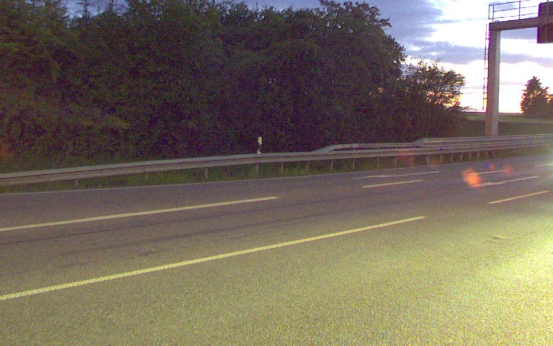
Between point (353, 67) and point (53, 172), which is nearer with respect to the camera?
point (53, 172)

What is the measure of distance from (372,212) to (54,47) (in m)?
12.6

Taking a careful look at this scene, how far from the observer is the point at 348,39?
24130mm

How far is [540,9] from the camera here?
28.8m

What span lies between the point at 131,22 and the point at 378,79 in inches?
595

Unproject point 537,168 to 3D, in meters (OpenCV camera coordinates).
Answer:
(9.87, -0.21, 20.09)

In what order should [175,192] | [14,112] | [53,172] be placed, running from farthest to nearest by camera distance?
[14,112] → [53,172] → [175,192]

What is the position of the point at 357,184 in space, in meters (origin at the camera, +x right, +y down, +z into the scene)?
(2.18, 0.28, 14.07)

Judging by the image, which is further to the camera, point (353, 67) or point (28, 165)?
point (353, 67)

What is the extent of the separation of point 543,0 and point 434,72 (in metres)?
7.33

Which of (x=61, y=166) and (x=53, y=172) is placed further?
(x=61, y=166)

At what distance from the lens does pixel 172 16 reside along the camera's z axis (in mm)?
19415

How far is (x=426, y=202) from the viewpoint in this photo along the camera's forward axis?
35.2 feet

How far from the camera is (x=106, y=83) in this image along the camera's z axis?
1822 cm

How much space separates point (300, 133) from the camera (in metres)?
23.7

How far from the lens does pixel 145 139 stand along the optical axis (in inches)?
746

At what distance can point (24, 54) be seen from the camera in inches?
654

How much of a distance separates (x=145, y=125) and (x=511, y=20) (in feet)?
73.6

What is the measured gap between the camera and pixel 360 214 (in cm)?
923

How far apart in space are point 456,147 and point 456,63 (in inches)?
269

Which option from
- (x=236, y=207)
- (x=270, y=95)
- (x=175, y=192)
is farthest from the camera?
(x=270, y=95)

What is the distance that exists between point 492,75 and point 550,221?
24.7 meters

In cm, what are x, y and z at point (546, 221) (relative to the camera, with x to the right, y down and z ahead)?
(427, 72, 846)
